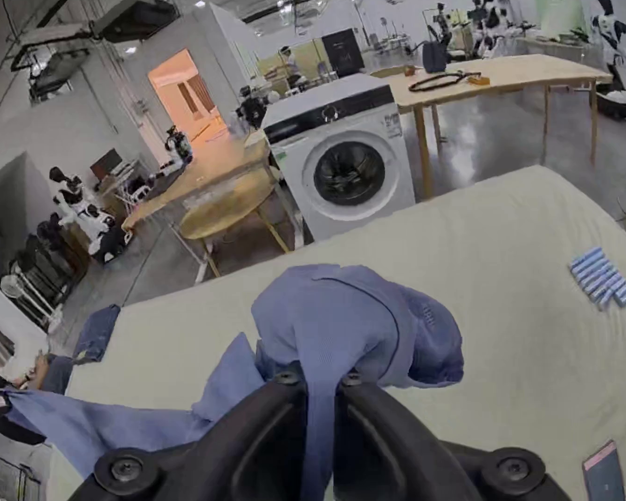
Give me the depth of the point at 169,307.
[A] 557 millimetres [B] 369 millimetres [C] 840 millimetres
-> [C] 840 millimetres
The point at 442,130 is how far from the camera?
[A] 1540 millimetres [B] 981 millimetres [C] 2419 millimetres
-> [C] 2419 millimetres
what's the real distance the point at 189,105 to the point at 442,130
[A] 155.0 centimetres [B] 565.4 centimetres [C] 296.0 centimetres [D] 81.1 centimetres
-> [B] 565.4 centimetres
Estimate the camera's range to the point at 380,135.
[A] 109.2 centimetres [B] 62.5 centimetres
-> [A] 109.2 centimetres
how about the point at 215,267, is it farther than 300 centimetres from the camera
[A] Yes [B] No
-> [B] No
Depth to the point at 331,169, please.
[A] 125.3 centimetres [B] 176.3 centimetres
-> [A] 125.3 centimetres
